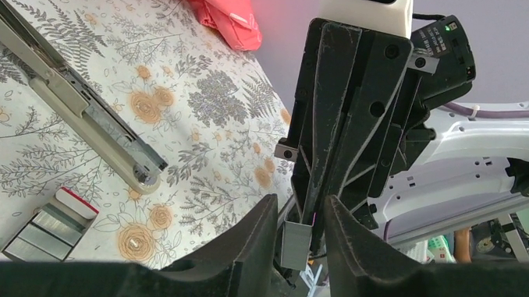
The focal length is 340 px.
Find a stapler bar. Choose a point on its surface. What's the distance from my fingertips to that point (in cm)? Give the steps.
Where the fingertips would meet: at (300, 199), depth ≈ 14.9 cm
Stapler bar: at (57, 83), depth ≈ 30.9 cm
Forward = object depth − fingertip depth = 30.9 − 14.9 = 16.0 cm
Right of the fingertips ≈ -22.9 cm
Down from the fingertips ≈ -8.8 cm
Total distance = √(forward² + right² + down²) = √(16.0² + (-22.9)² + (-8.8)²) = 29.3 cm
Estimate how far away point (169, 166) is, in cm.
40.9
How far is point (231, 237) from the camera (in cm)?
9.3
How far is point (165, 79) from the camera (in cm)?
46.6
